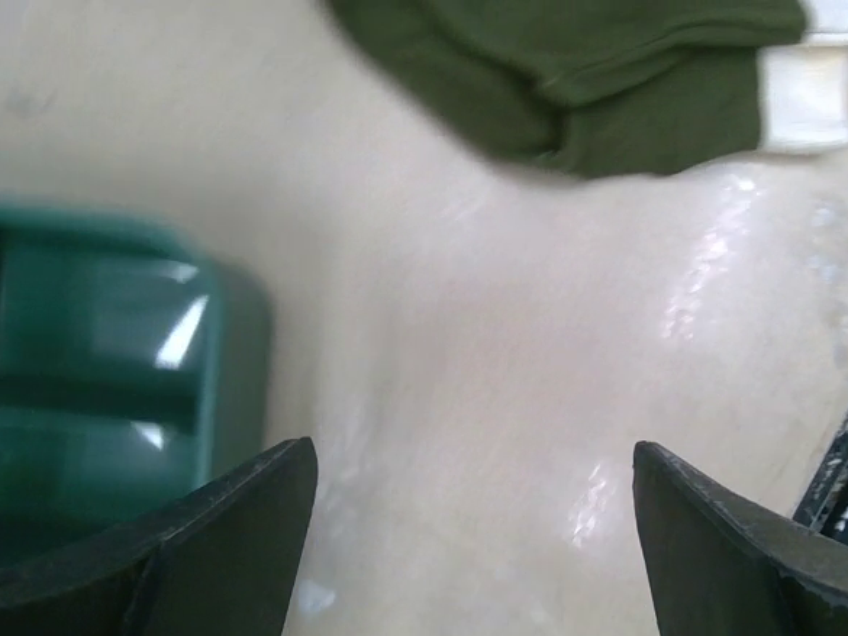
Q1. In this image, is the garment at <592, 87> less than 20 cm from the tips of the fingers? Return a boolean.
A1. True

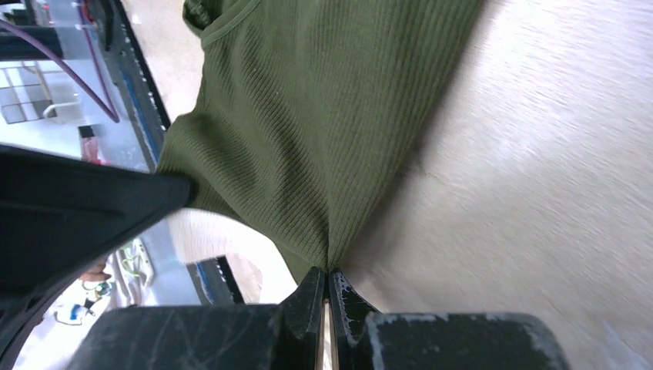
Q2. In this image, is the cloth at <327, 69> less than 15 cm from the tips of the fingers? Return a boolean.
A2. True

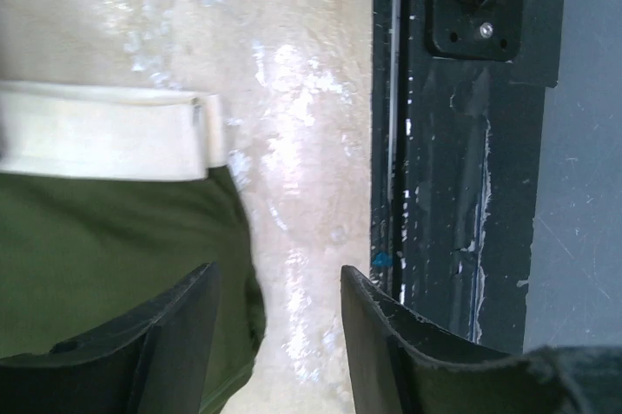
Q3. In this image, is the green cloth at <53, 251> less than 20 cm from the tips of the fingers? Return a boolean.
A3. True

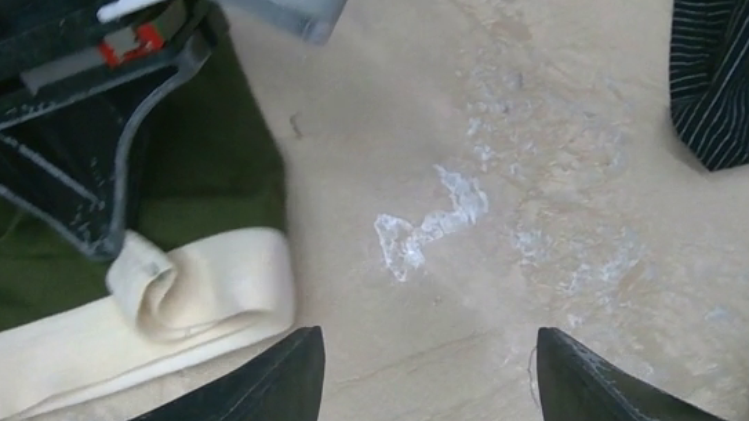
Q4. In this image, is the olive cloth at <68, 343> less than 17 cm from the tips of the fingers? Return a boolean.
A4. False

